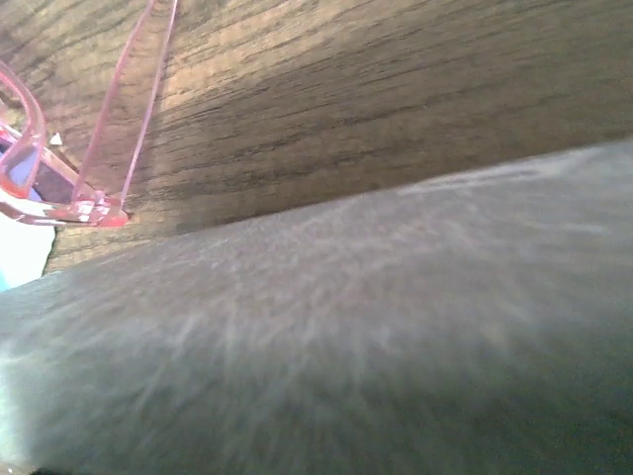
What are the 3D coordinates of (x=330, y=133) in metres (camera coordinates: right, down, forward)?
(0.005, -0.030, 0.111)

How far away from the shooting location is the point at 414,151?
102 millimetres

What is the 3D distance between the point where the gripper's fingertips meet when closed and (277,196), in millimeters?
56

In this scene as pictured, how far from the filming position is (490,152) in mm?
94

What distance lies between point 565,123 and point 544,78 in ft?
0.04

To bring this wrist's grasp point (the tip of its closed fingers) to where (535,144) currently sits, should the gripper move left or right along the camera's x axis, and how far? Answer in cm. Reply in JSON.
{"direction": "right", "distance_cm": 5.0}

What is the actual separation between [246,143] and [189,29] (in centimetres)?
4.4

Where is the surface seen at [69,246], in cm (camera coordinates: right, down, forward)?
(-11.2, 0.4, 17.4)

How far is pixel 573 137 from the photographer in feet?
0.28

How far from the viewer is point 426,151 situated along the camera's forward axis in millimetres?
100

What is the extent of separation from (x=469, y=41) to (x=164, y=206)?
0.11 m

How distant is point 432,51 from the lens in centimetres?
9.6

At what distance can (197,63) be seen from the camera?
0.13 metres

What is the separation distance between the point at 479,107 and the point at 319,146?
0.143 feet

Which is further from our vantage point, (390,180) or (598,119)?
(390,180)

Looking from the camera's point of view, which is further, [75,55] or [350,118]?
[75,55]

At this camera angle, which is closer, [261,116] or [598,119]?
[598,119]

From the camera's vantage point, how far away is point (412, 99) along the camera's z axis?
100mm

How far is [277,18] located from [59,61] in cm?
10.4

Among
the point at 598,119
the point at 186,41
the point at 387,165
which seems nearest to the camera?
the point at 598,119

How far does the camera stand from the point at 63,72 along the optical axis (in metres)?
0.16

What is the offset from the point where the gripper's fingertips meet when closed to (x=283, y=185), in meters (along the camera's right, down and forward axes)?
(-0.011, -0.051, 0.025)

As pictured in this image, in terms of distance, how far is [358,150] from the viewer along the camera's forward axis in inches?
4.26

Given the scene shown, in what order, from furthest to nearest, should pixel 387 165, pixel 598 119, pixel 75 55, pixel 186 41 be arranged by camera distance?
pixel 75 55 → pixel 186 41 → pixel 387 165 → pixel 598 119

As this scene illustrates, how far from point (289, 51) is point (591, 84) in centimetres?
7.7

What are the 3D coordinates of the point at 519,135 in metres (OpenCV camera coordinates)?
(0.049, -0.024, 0.091)
